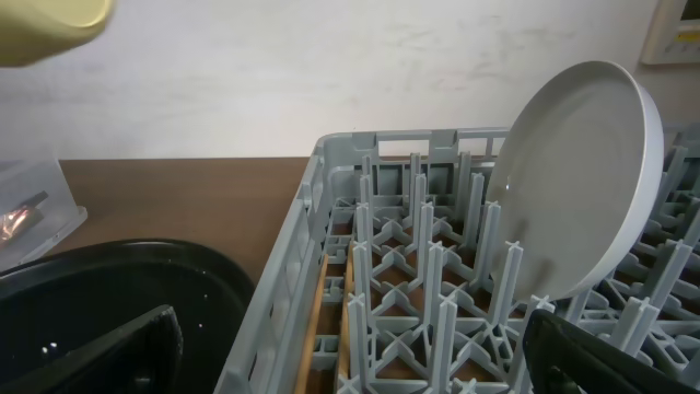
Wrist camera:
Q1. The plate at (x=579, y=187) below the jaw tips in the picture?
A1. no

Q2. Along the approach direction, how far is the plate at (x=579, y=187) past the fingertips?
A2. around 0.173 metres

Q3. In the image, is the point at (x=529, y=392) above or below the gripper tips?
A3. below

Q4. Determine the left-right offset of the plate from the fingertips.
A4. right: 0.173 metres

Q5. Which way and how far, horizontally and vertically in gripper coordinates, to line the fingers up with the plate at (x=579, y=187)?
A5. right: 0.173 metres; down: 0.033 metres

